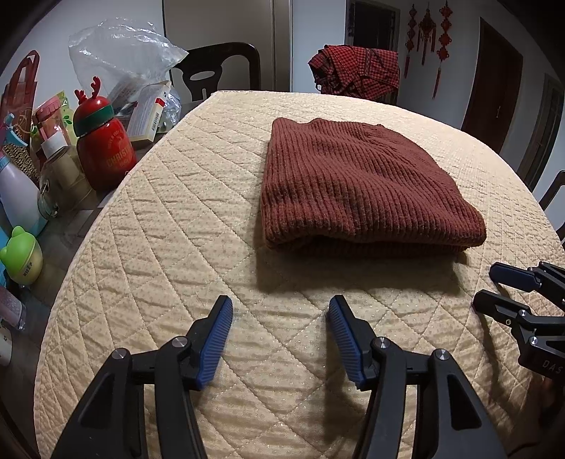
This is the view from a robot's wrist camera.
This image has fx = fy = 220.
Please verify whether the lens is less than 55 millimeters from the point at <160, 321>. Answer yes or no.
No.
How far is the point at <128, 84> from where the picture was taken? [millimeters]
260
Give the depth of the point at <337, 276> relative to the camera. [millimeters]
136
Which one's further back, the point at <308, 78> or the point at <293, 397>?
point at <308, 78>
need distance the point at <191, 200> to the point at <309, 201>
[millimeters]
117
